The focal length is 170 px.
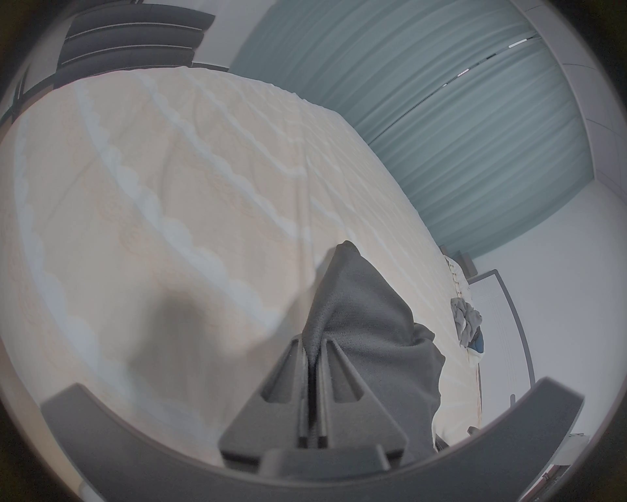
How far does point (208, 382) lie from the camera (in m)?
0.063

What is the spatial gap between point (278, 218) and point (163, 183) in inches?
3.66

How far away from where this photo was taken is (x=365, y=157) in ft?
2.116

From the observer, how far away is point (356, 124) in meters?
1.142

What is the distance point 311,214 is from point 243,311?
121mm

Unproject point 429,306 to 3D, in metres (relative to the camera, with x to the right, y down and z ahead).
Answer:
(0.289, 0.137, 0.358)

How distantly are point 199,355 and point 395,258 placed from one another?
0.327 meters

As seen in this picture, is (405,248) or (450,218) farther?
(450,218)

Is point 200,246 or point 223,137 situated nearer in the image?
point 200,246

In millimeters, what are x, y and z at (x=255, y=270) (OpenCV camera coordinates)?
(-39, 13, 110)

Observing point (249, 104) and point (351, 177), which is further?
point (351, 177)

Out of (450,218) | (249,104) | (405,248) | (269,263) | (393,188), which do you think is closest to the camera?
(269,263)

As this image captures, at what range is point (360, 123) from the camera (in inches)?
44.43

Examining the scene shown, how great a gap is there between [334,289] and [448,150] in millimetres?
1615

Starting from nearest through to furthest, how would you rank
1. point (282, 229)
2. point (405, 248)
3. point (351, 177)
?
1. point (282, 229)
2. point (351, 177)
3. point (405, 248)

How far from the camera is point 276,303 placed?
0.360ft

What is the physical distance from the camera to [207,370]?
0.066 metres

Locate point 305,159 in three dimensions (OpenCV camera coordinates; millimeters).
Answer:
(-11, -135, 231)

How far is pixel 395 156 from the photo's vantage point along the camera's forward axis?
1199mm

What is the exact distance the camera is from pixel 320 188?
0.728 ft

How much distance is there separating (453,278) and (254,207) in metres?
1.589

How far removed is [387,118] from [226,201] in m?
1.500

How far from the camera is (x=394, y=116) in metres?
1.010
